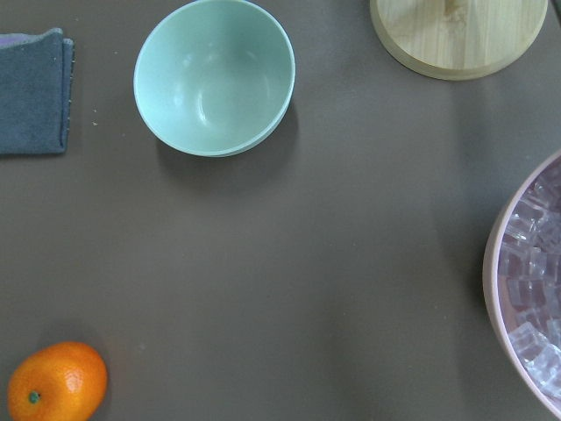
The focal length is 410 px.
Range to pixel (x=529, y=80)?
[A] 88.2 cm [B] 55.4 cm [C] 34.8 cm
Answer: [C]
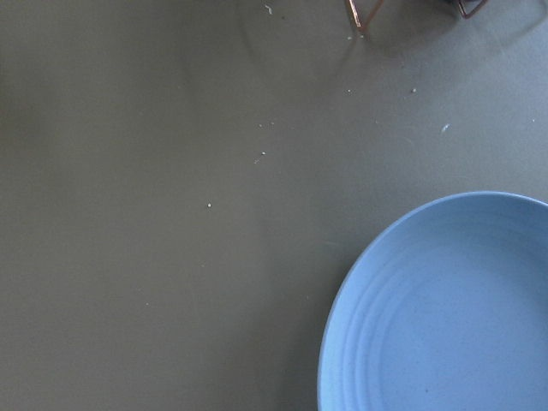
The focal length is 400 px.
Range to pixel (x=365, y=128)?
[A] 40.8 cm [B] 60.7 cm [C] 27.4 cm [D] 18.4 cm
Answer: [C]
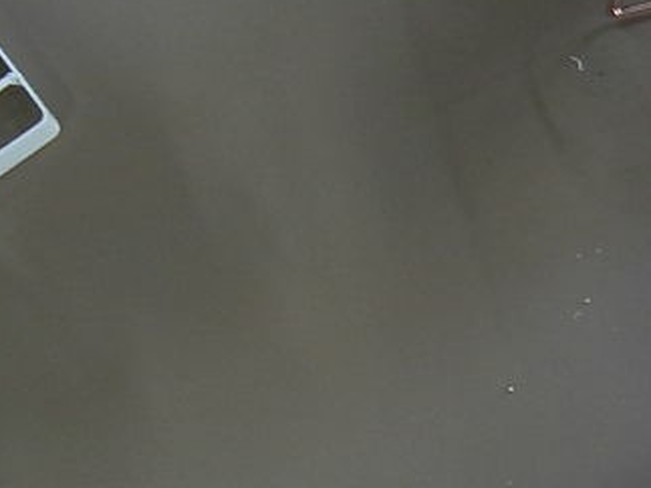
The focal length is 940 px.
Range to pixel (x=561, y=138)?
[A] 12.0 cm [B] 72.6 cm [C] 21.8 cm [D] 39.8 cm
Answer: [D]
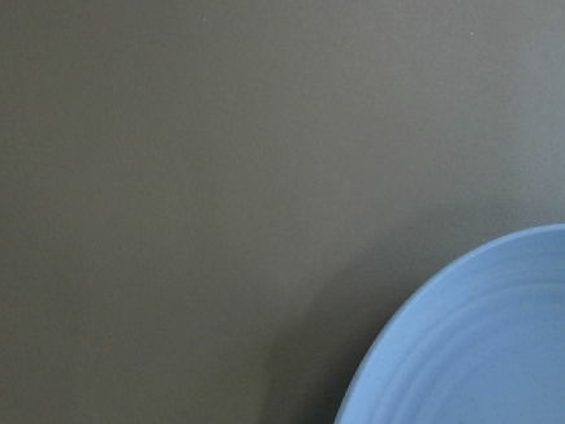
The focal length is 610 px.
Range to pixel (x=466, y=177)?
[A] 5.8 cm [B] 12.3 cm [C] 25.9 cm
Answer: [C]
